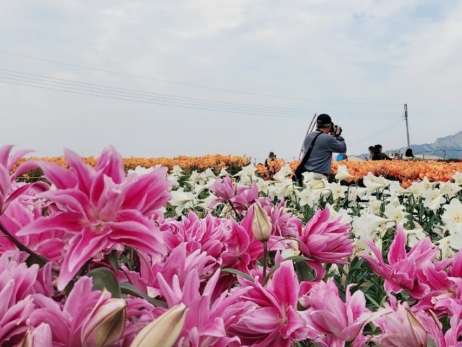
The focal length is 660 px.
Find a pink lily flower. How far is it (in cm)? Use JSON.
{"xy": [101, 210], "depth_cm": 87.8}
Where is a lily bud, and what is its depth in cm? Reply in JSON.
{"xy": [154, 340], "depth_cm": 79.0}
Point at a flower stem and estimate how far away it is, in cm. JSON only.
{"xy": [20, 244], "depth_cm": 89.2}
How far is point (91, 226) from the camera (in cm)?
87.5
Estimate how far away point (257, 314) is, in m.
0.924
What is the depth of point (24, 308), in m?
0.824
